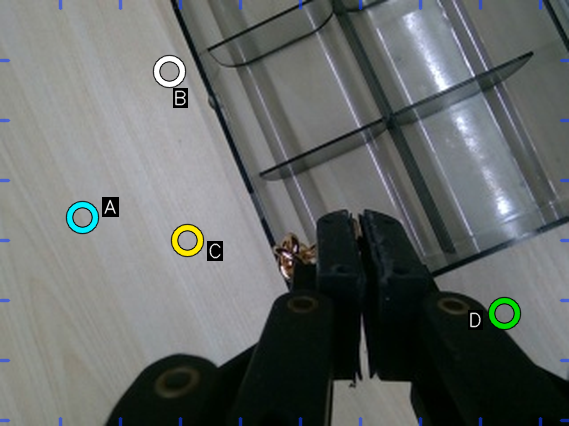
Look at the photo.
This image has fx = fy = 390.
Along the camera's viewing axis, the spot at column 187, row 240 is 19.2 cm out.
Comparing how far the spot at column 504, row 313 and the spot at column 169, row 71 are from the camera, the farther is the spot at column 169, row 71.
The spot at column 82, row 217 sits 20.3 cm from the camera.
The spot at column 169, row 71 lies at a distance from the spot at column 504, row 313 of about 19.6 cm.
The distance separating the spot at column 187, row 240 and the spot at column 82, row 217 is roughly 5.7 cm.
